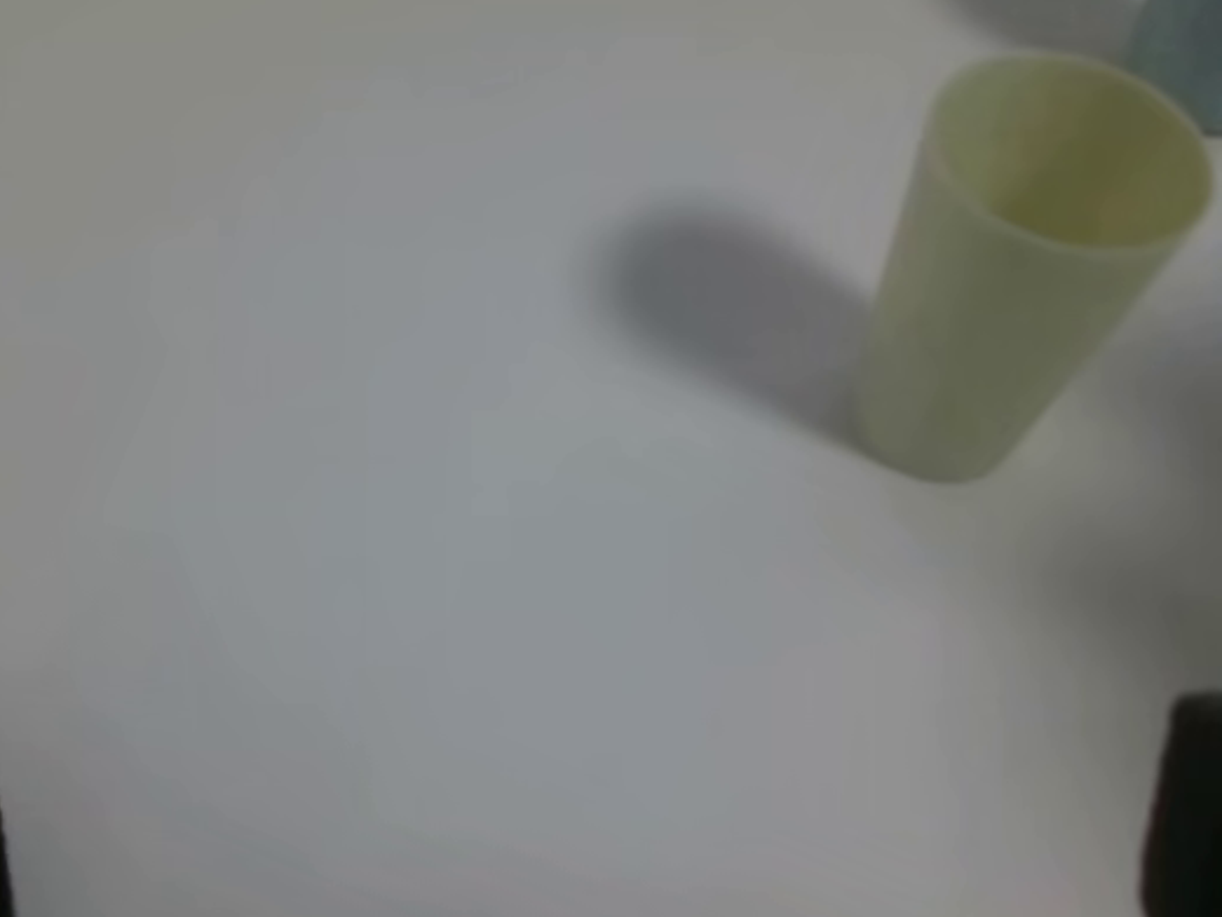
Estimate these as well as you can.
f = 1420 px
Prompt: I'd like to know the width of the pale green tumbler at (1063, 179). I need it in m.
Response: 0.057 meters

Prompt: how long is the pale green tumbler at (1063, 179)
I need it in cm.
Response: 11.3 centimeters

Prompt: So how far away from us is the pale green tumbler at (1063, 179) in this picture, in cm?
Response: 34.4 centimeters

